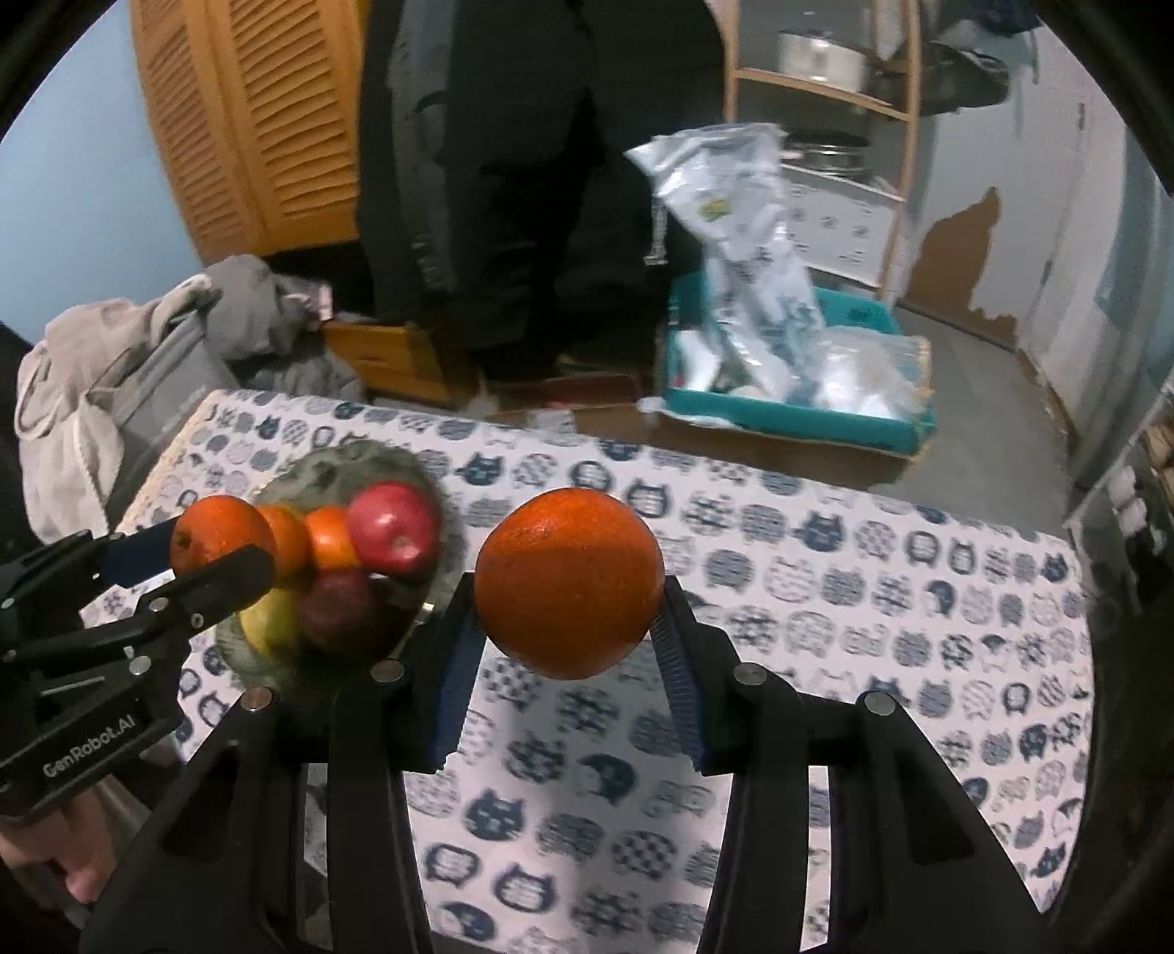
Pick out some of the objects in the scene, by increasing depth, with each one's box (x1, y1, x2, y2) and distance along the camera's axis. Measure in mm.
yellow fruit: [239, 588, 299, 658], 273 mm
red apple: [346, 481, 441, 579], 297 mm
glass fruit bowl: [215, 440, 465, 702], 422 mm
clear plastic bag: [810, 327, 932, 423], 450 mm
metal cooking pot: [781, 131, 871, 182], 516 mm
teal plastic bin: [662, 273, 936, 457], 593 mm

